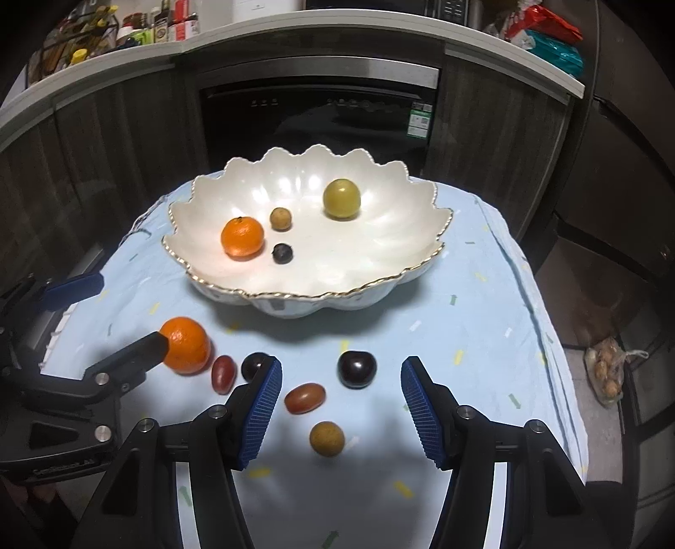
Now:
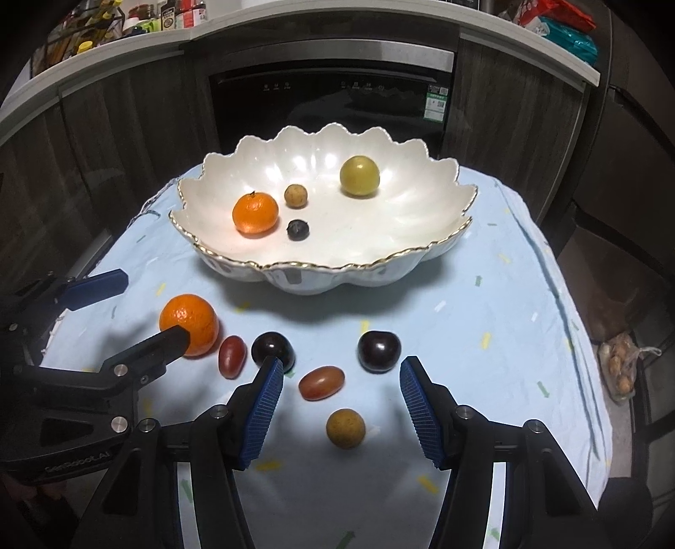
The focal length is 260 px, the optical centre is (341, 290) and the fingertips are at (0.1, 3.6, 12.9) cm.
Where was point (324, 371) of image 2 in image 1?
[307, 388]
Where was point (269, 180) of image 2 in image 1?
[256, 202]
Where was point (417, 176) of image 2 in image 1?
[397, 198]
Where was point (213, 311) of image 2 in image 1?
[205, 332]
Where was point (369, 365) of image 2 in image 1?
[348, 382]
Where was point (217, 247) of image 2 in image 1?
[207, 272]
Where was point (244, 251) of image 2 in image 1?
[233, 275]
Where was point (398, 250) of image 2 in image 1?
[371, 280]
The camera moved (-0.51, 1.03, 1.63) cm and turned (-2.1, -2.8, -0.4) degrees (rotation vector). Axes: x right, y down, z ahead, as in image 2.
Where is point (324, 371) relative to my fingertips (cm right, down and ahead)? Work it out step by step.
In image 1: (307, 388)
Lens distortion: small
With the camera's turn undone = (307, 388) rotated by (2.1, 2.8, 0.4) degrees = (320, 377)
Disparity in y = 377 - 371 = 6 px, too small to triangulate
Depth ≈ 15.0 cm
Right of the camera = (x - centre x) * depth / focal length = (324 - 341) * 15.0 / 260 = -1.0 cm
Down from the camera = (y - centre y) * depth / focal length = (371 - 290) * 15.0 / 260 = 4.7 cm
From the fingertips = (right, down, depth) - fingertips = (-1.0, 4.7, 15.0) - (0.1, 3.6, 12.9) = (-1.1, 1.1, 2.1) cm
Between the fingers? no
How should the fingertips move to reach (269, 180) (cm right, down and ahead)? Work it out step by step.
In image 1: (256, 202)
Lens distortion: too large to triangulate
Depth ≈ 29.7 cm
Right of the camera ≈ -9.0 cm
Down from the camera ≈ -13.9 cm
From the fingertips = (right, down, depth) - fingertips = (-9.0, -13.9, 29.7) - (0.1, 3.6, 12.9) = (-9.1, -17.5, 16.8) cm
Between the fingers? no
